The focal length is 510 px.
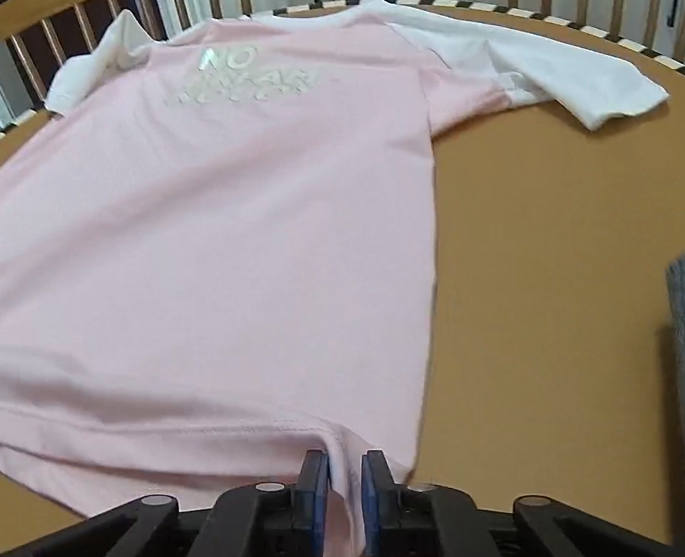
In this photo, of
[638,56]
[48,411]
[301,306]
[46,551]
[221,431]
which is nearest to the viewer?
[46,551]

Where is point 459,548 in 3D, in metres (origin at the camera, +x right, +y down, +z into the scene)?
(0.017, 0.039, 0.068)

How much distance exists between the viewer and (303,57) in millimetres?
436

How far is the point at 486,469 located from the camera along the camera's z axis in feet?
0.570

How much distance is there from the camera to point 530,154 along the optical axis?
30.8cm

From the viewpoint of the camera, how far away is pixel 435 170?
301 millimetres

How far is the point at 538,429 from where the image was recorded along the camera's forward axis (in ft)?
0.599

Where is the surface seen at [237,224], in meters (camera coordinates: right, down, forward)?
(-0.057, -0.030, 0.279)

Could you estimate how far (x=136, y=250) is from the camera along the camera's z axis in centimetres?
27.5

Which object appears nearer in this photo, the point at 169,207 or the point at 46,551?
the point at 46,551

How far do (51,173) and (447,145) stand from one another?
0.295 meters

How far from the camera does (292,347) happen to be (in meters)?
0.215

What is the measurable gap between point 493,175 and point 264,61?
0.840 feet

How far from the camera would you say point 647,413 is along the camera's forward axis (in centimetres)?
18.0

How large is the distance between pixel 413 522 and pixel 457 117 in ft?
0.974

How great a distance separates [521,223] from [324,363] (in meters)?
0.131

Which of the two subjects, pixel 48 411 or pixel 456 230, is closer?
pixel 48 411

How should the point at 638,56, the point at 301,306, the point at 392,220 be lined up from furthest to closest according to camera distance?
the point at 638,56 > the point at 392,220 > the point at 301,306

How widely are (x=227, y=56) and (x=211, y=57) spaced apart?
0.72 inches

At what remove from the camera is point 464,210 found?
0.898ft

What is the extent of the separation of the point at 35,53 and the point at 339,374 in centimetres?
225.9

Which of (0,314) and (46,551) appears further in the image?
(0,314)

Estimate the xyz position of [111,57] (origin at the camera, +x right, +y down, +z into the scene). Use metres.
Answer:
(-0.229, -0.228, 0.457)
